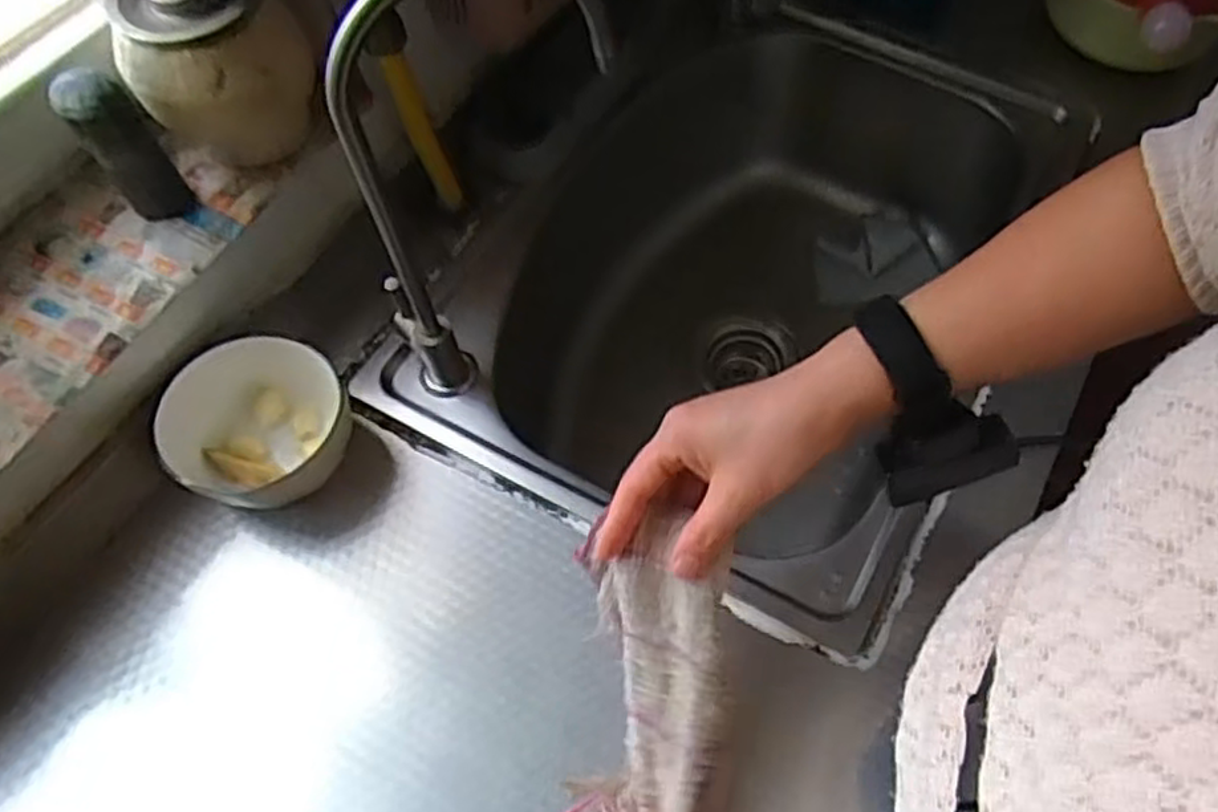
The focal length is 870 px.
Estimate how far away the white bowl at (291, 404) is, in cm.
58.9
